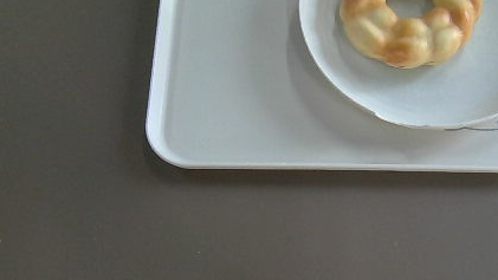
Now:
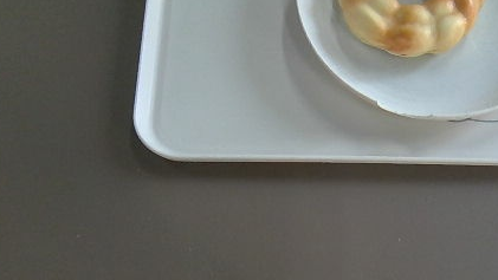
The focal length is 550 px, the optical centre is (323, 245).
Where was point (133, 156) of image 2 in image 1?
[145, 164]
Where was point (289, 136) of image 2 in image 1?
[292, 145]
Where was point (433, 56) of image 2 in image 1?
[431, 67]
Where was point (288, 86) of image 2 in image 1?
[291, 97]
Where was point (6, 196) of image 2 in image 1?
[27, 202]
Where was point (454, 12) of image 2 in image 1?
[450, 25]
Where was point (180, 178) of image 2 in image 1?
[189, 185]
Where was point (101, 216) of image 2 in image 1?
[115, 221]
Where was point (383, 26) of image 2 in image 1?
[382, 39]
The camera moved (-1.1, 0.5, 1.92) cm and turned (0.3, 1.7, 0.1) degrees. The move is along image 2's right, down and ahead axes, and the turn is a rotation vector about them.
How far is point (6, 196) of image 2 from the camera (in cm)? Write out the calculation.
Same point in image 1: (27, 202)
Lens distortion: small
With the camera's turn undone = (27, 202) rotated by (-0.3, -1.7, -0.1) degrees = (6, 205)
Shift in y = 205 − 196 = 9 px, too small to triangulate
Depth by eye ≈ 38.4 cm
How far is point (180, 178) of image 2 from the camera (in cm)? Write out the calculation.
Same point in image 1: (189, 185)
Lens distortion: small
With the camera's turn undone = (189, 185) rotated by (-0.3, -1.7, -0.1) degrees = (172, 188)
Shift in y = 188 − 178 = 10 px
Pixels from centre = 188 − 245 = -57 px
Depth = (focal length × move down − pixels from centre × move ahead) / shift = (550 × 0.5 − (-57) × 1.92) / 10 = (275 − (-109.44)) / 10 = 384.44 / 10 = 38.4 cm
